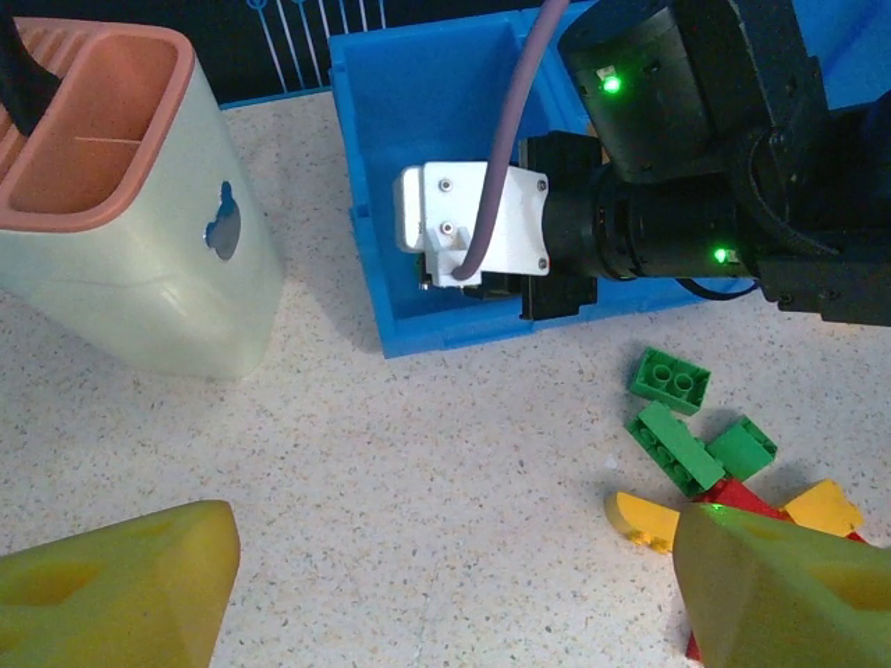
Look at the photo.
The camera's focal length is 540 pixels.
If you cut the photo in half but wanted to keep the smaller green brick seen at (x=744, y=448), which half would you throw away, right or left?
left

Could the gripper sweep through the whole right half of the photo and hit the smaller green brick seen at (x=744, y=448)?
yes

